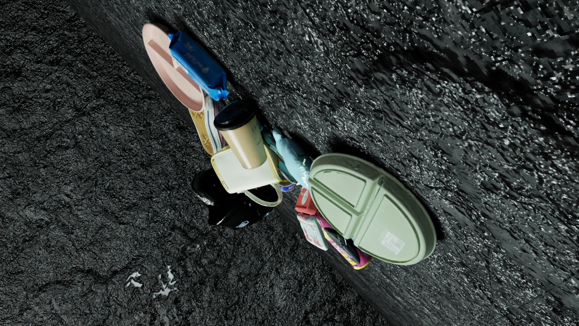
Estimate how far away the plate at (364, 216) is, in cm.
65.0
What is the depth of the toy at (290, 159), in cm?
82.9
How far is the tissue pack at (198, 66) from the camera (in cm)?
82.6
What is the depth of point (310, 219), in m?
0.951
